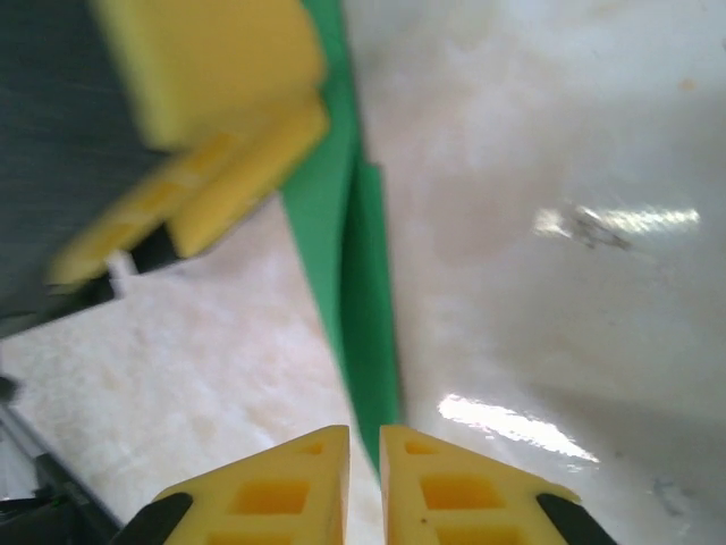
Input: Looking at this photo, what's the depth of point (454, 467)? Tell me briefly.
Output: Point (454, 467) has a depth from the camera of 7.1 cm.
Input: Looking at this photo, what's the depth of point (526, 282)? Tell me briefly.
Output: Point (526, 282) has a depth from the camera of 10.6 cm.
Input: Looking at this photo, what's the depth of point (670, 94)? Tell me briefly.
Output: Point (670, 94) has a depth from the camera of 8.4 cm.
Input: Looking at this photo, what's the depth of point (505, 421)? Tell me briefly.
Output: Point (505, 421) has a depth from the camera of 11.3 cm.
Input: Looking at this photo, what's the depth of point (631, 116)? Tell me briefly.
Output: Point (631, 116) has a depth from the camera of 8.9 cm.
